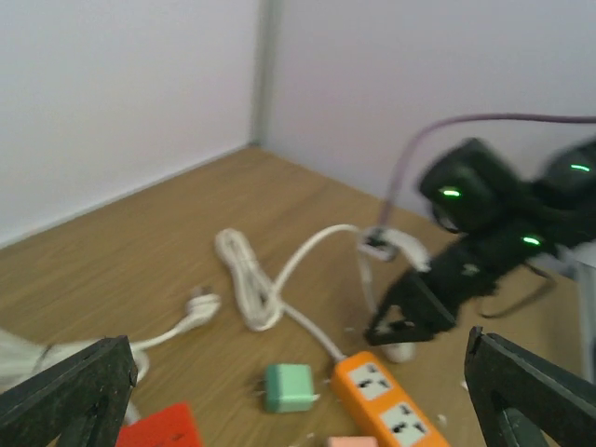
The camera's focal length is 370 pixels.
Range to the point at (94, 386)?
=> Approx. 8.3 centimeters.
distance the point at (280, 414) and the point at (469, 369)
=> Approx. 30.3 centimeters.
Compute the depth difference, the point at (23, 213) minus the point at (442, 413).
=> Approx. 12.8 centimeters.
